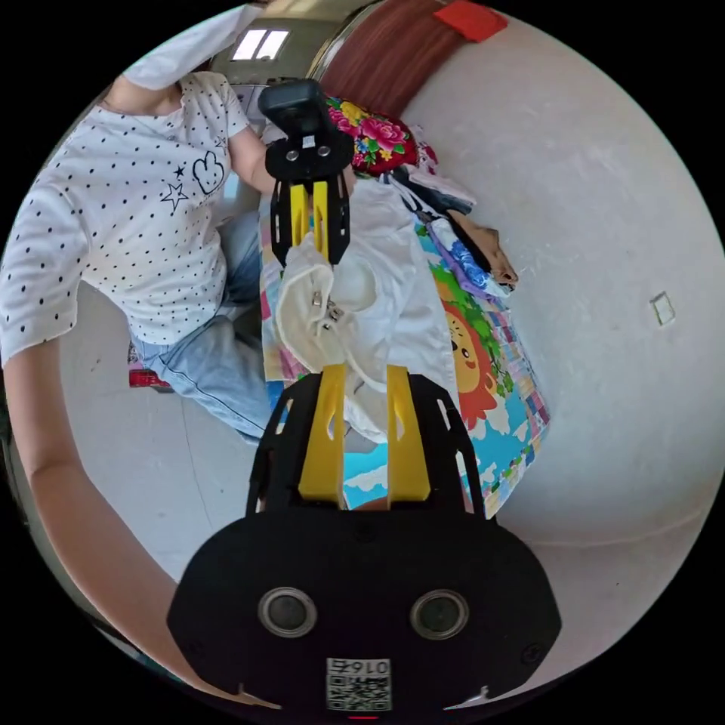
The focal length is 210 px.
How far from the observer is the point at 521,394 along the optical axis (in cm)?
90.9

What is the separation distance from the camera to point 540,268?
0.903m

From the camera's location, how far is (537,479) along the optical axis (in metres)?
1.226

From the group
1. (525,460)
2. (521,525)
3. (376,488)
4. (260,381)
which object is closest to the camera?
(376,488)

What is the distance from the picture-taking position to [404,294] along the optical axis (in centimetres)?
64.6

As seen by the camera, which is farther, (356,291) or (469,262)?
(469,262)

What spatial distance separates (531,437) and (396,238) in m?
1.103

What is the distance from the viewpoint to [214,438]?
97.9 centimetres

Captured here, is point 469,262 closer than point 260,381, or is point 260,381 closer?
point 260,381

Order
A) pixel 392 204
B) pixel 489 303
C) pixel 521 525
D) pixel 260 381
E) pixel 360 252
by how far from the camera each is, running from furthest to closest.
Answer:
pixel 521 525
pixel 489 303
pixel 392 204
pixel 360 252
pixel 260 381

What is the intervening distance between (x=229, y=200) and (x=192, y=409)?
1.699 m

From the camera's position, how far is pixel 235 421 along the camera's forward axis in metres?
0.543

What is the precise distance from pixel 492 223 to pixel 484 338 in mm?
844

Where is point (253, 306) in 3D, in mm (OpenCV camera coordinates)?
(-671, -389, 1135)

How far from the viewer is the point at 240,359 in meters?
0.547

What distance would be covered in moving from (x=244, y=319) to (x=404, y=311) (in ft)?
3.274

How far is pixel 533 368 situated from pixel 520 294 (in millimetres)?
469

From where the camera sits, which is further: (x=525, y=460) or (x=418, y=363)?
(x=525, y=460)

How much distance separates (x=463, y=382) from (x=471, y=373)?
2.93 inches

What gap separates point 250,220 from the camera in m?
0.710

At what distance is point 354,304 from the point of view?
1.792 ft

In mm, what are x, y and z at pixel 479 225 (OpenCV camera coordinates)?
(736, -952, 1086)

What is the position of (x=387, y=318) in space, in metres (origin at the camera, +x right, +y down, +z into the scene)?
(0.058, -0.146, 0.570)
